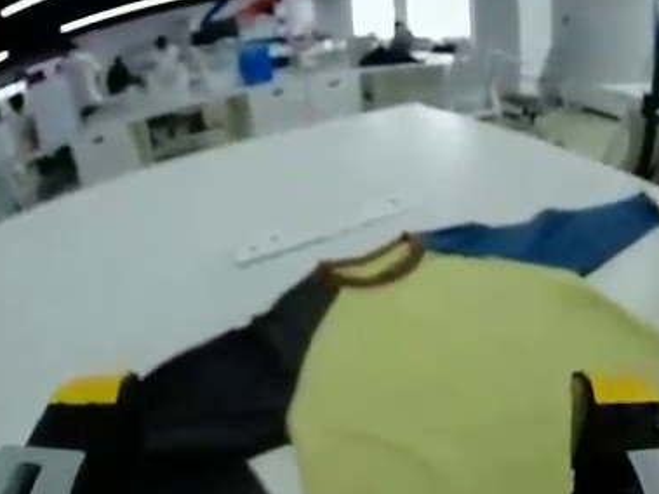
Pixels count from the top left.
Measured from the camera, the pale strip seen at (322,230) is 52.2 centimetres away.
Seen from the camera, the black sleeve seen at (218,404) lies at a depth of 28.2 centimetres.
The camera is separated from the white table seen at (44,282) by 48.2 centimetres.
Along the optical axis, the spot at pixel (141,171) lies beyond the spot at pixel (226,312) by 49.8 centimetres.
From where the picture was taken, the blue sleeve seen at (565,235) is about 41.8 centimetres away.
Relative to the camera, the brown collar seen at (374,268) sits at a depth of 42.4 centimetres.
